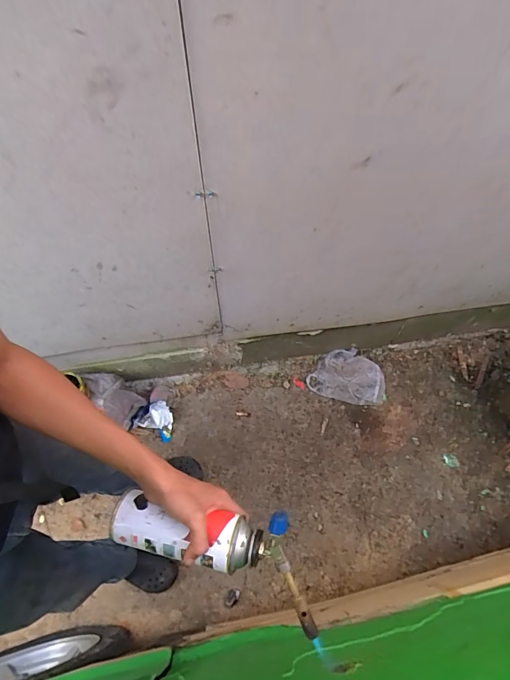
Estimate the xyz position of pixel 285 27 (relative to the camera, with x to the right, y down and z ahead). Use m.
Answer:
(0.037, -0.382, 0.474)

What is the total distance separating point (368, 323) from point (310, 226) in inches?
20.93

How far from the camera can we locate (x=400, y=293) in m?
1.08

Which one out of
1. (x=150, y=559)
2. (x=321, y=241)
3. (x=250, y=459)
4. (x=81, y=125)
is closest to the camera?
(x=81, y=125)

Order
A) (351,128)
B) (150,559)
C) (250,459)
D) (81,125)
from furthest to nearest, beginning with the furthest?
(250,459)
(150,559)
(351,128)
(81,125)

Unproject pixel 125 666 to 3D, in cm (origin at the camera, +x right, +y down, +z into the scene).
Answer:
(-23.1, 58.2, 69.1)

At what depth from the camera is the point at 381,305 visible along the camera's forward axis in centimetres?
113.3

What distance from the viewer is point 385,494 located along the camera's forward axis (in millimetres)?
1263

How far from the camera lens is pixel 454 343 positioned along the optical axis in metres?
1.45

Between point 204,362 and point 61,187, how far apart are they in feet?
2.62

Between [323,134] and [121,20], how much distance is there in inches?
12.85

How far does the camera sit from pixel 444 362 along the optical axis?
1.43 metres

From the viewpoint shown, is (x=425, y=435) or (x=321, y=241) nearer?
(x=321, y=241)

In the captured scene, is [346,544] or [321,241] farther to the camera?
[346,544]

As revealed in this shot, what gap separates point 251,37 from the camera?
486 millimetres

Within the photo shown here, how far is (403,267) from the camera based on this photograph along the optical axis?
0.98 metres

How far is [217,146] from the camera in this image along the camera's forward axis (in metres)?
0.60

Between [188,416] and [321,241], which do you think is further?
[188,416]

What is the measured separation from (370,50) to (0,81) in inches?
19.15

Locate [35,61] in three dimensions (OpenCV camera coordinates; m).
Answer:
(-0.262, -0.332, 0.463)

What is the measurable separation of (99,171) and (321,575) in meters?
1.21

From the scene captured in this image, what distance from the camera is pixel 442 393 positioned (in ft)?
4.55

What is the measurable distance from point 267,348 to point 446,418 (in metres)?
0.67
